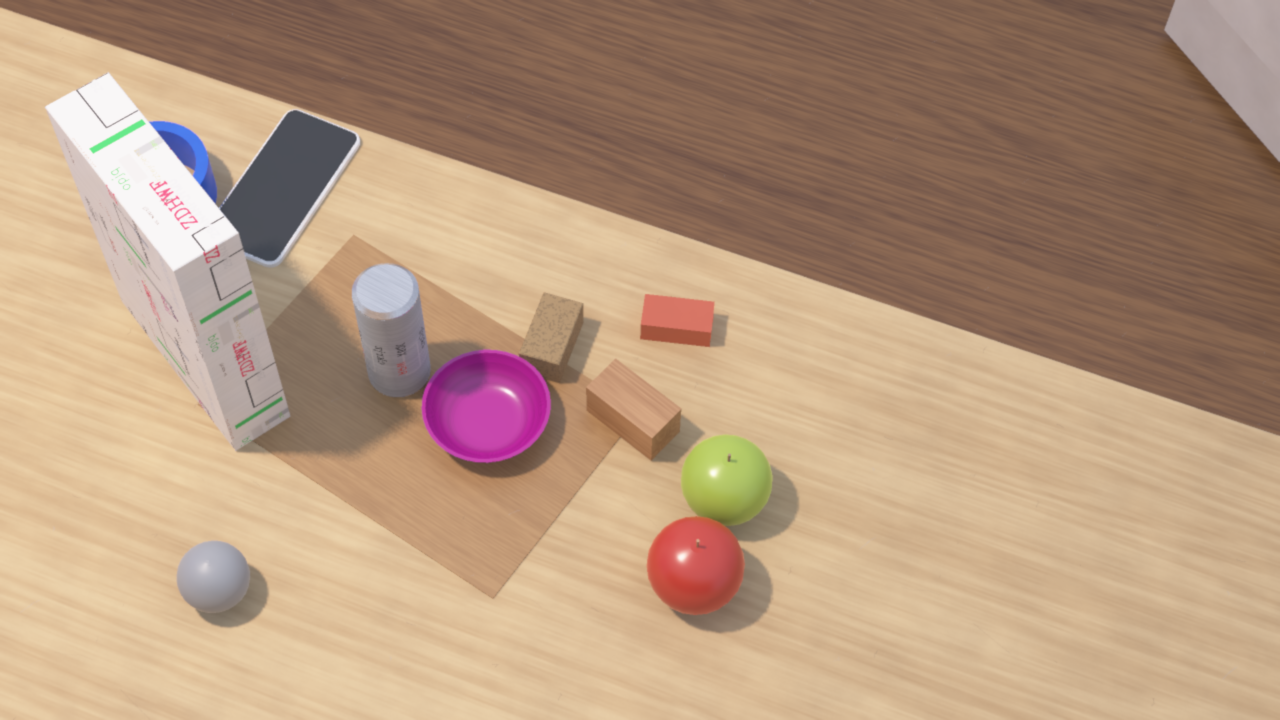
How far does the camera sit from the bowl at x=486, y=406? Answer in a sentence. It's 1.68 m away.
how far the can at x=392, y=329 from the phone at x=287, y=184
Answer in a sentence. I get 0.27 m.
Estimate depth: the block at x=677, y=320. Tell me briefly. About 1.71 m from the camera.
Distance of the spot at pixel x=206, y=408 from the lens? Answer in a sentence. I'd estimate 1.66 m.
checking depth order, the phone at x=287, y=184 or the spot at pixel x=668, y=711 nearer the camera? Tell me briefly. The spot at pixel x=668, y=711.
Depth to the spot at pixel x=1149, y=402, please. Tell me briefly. About 1.70 m from the camera.
